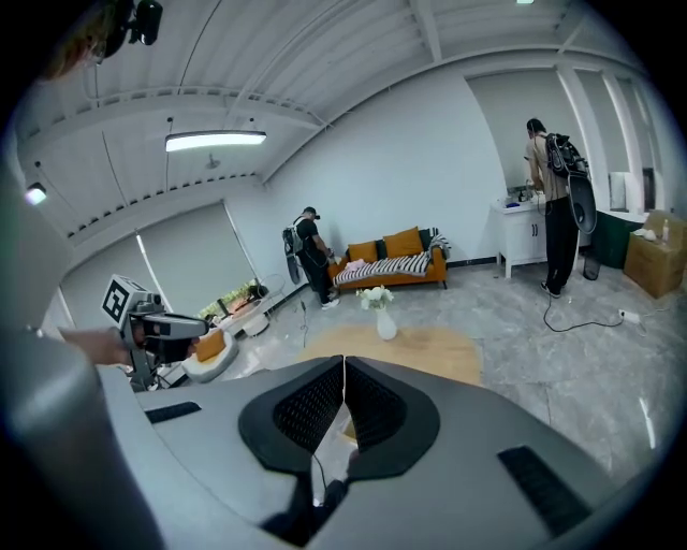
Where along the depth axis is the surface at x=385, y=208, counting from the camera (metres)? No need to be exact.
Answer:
~2.3 m
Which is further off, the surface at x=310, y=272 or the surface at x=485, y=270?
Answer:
the surface at x=310, y=272
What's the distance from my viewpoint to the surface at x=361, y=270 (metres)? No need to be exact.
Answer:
~2.4 m
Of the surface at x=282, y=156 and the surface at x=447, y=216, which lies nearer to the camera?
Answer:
the surface at x=447, y=216
